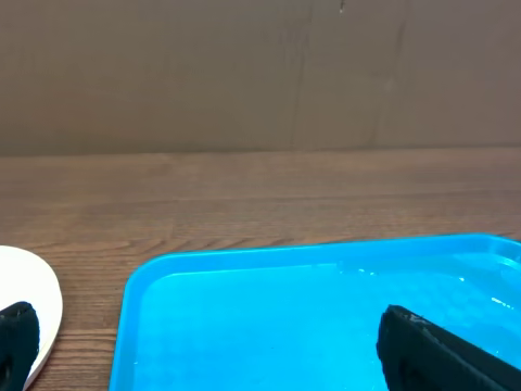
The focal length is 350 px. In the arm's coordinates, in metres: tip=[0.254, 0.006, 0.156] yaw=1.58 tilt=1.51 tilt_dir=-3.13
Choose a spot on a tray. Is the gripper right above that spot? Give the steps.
Tray: at (295, 315)
Spot straight below the gripper: below the image
Gap right in the image ≈ 0.075 m
Gap up in the image ≈ 0.144 m
Image right, in the arm's axes = (cos(yaw), sin(yaw)) = (cos(1.58), sin(1.58)) = (-0.009, 1.000)
Image up, in the arm's axes = (-sin(yaw), cos(yaw)) = (-1.000, -0.009)
Move = gap right × image right + gap up × image up = 0.075 × (-0.009, 1.000) + 0.144 × (-1.000, -0.009) = (-0.145, 0.074) m
Target = tip + move = (0.254, 0.006) + (-0.145, 0.074) = (0.109, 0.080) m
Distance to move = √((-0.145)² + 0.074²) = 0.163 m
Lined up (within 0.02 m)? 0.163 ≥ 0.02, so no
